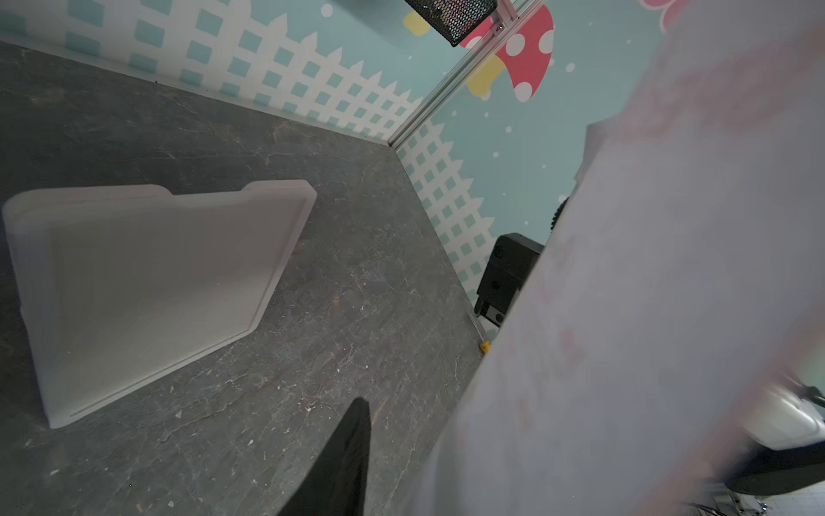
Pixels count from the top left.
how far to the rack at (147,294) from the fingertips
=> 23.0 cm
